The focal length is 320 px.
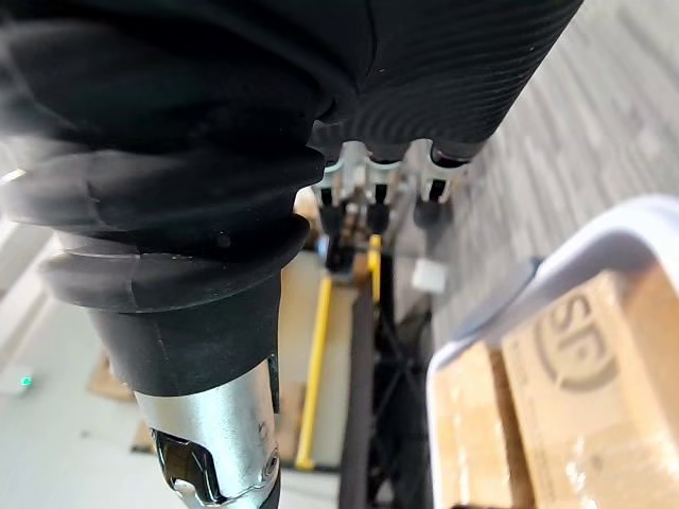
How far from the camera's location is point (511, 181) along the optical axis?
1110 mm

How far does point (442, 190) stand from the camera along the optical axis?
18.8cm

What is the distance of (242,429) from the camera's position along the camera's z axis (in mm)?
100

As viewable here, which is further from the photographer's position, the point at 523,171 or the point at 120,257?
the point at 523,171

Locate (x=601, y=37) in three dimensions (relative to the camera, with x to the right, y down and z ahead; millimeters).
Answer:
(700, -602, 818)

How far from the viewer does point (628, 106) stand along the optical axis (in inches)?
29.04

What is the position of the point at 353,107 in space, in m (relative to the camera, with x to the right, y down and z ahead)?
(0.005, -0.040, 0.080)

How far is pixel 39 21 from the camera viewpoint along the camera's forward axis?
0.143 ft

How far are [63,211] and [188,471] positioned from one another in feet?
0.282

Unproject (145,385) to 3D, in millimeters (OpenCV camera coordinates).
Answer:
(-48, 31, 84)

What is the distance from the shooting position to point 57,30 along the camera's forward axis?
43mm

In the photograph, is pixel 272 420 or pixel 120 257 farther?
pixel 272 420

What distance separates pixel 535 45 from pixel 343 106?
4.5 cm

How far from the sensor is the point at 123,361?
0.261 ft

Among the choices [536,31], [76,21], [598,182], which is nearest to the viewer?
[76,21]

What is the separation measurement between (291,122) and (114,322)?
59mm

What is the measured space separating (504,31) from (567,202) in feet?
3.358

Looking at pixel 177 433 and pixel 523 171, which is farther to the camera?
pixel 523 171

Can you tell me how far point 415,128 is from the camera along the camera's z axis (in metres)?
0.104

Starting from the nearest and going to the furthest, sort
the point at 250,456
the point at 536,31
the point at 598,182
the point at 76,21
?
the point at 76,21 → the point at 536,31 → the point at 250,456 → the point at 598,182

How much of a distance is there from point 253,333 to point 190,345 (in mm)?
15

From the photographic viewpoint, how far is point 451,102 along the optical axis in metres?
0.090
